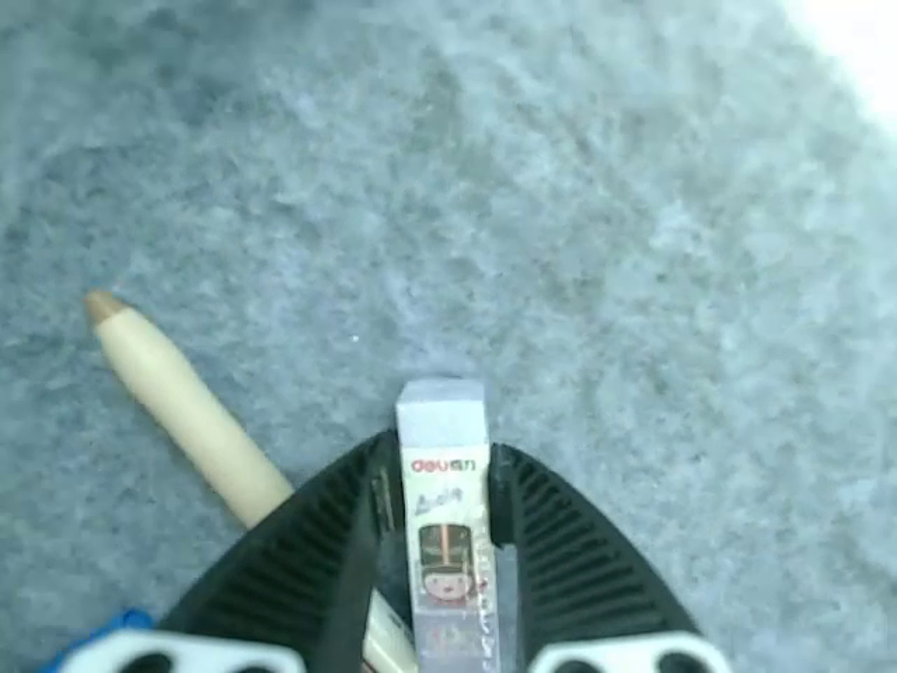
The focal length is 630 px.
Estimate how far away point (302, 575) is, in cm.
8.8
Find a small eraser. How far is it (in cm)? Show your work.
Pixel: (440, 412)
Endpoints: (397, 413), (485, 413)
Apparent span = 485 - 397 = 88 px
Real span ≈ 1.5 cm
Distance from the camera = focal length × real span / apparent span = 630 × 1.5 / 88 = 10.7 cm
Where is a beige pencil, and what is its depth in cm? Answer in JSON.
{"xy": [154, 370], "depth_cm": 11.3}
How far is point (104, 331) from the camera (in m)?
0.113
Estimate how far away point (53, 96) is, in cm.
10.8
